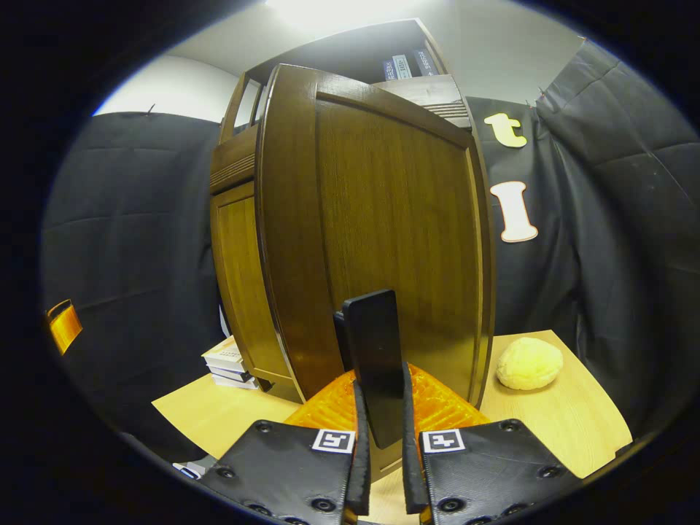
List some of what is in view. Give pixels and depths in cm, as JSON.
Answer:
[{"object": "yellow plush ball", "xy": [530, 362], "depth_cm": 36.5}, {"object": "table", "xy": [224, 415], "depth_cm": 42.5}]

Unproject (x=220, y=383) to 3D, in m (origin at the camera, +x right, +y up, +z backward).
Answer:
(-0.446, -0.433, -0.587)

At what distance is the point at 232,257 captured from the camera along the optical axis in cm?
46.6

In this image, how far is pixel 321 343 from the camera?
14.4cm

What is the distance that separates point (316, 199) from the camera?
14.5 cm

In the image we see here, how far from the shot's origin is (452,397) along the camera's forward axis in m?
0.089

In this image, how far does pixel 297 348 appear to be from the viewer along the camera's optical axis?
13.4cm

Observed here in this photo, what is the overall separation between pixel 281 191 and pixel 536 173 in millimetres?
1127

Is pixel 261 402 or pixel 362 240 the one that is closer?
pixel 362 240

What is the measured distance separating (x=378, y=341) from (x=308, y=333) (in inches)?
1.83

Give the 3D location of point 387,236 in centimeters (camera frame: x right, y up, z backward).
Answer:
(2.9, 2.3, -18.1)

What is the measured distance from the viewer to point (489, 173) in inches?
31.98

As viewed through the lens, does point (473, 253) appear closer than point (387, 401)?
No

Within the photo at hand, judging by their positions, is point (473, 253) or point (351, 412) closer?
point (351, 412)

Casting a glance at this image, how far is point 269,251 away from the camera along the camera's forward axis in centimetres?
12.7

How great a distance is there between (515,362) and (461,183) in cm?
47.4

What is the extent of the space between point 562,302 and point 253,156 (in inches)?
48.48

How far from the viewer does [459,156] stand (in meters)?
0.244
